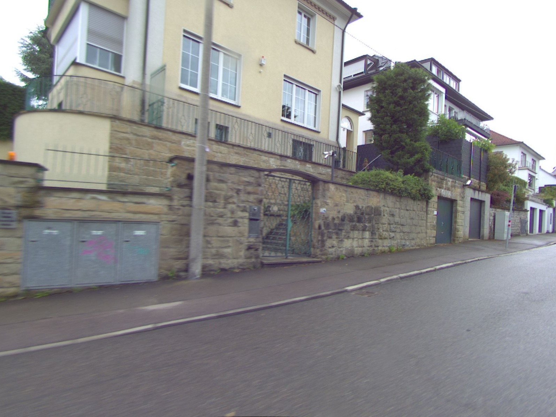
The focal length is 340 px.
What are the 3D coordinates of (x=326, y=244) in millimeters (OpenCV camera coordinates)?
(1469, 1051, 10577)

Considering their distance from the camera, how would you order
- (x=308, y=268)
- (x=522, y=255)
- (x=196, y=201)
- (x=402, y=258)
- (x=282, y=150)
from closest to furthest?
(x=196, y=201) → (x=308, y=268) → (x=402, y=258) → (x=522, y=255) → (x=282, y=150)

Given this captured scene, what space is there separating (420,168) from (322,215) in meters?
7.36

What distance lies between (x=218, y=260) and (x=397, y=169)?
8877 millimetres

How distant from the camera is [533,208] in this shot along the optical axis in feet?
100

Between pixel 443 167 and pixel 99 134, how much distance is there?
1518 cm

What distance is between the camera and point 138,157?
32.2 feet

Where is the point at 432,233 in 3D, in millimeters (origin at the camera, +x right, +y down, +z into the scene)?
(6994, 1110, 15958)

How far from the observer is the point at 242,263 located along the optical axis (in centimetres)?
855

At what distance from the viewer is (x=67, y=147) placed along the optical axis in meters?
8.85

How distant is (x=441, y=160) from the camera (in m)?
16.9

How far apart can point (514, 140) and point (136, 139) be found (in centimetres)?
5336

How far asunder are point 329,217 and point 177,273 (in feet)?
16.8

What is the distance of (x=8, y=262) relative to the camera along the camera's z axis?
5.77m

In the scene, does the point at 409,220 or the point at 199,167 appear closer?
the point at 199,167

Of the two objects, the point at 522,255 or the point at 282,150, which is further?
the point at 282,150

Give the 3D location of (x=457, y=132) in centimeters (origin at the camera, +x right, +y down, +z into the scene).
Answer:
(964, -393, 1901)

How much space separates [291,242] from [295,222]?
89cm

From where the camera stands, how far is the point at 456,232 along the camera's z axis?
17991 mm

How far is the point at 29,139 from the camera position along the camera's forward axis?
29.3 ft

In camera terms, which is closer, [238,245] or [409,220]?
[238,245]

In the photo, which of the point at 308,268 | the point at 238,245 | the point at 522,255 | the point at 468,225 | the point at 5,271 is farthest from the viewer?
the point at 468,225

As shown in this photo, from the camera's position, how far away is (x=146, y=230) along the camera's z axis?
7.15 metres
